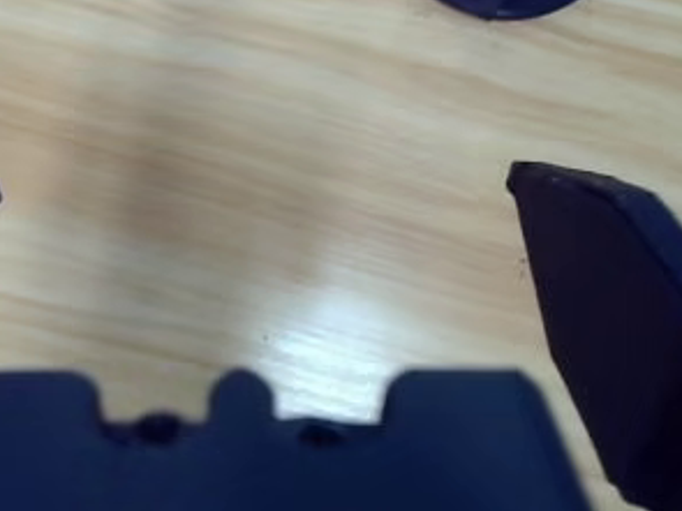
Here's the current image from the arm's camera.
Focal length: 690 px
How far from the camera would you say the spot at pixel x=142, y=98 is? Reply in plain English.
From where the picture was taken, the spot at pixel x=142, y=98 is about 30.6 cm away.
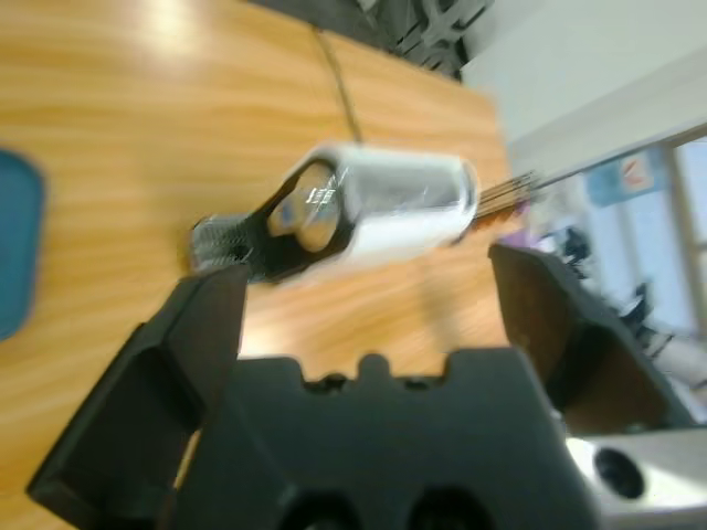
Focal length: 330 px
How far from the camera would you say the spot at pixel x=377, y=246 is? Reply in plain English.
From where the picture was taken, the spot at pixel x=377, y=246 is about 30.6 cm away.
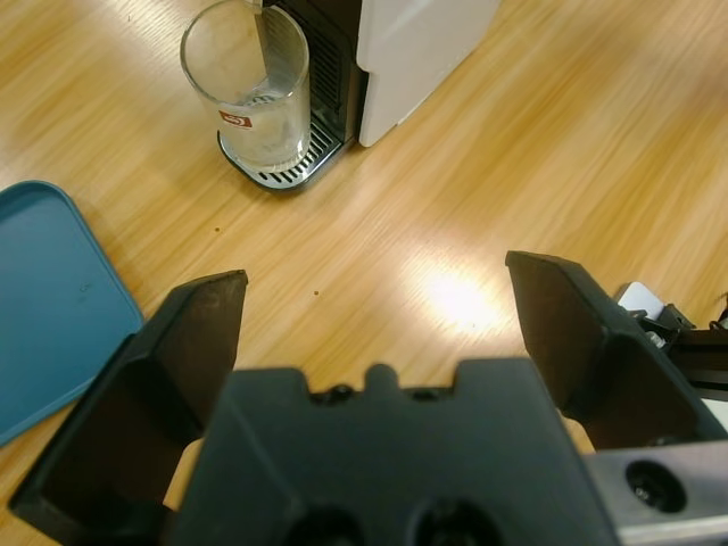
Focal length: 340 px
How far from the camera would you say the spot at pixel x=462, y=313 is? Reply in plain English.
From where the picture was taken, the spot at pixel x=462, y=313 is about 30.6 cm away.
